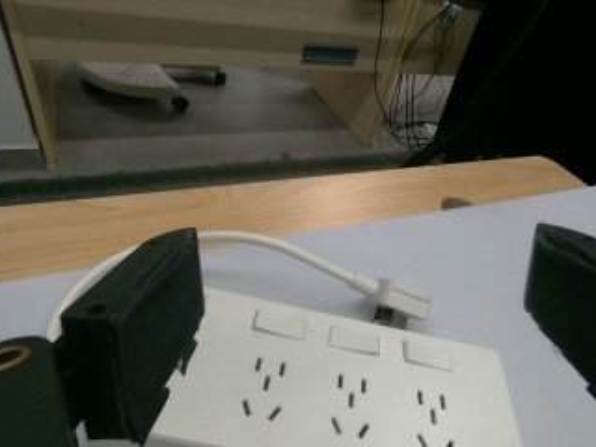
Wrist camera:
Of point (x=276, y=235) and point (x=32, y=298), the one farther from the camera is point (x=276, y=235).
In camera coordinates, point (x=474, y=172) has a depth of 50.0 cm.
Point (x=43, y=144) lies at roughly 124.8 cm from the camera.
